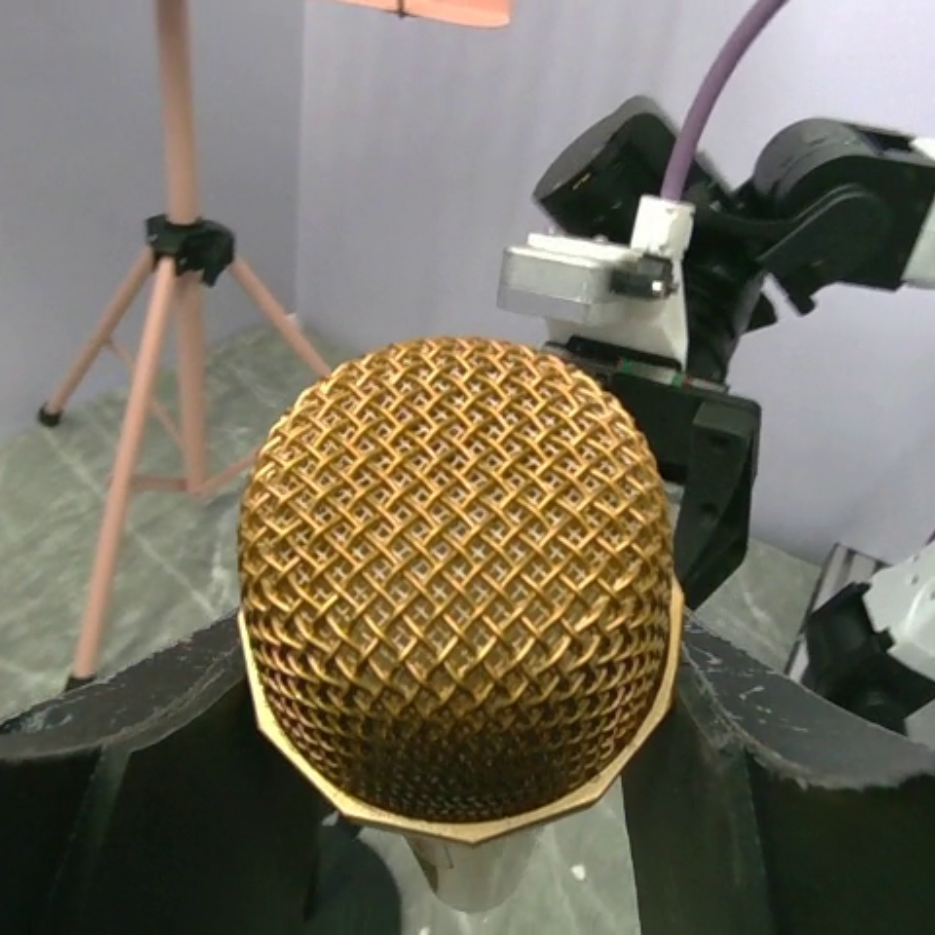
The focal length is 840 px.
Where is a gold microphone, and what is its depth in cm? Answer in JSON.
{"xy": [464, 612], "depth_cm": 7.7}
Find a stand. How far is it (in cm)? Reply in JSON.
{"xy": [187, 258], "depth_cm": 56.3}
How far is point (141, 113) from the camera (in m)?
0.766
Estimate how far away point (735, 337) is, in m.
0.397
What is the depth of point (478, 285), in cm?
92.9
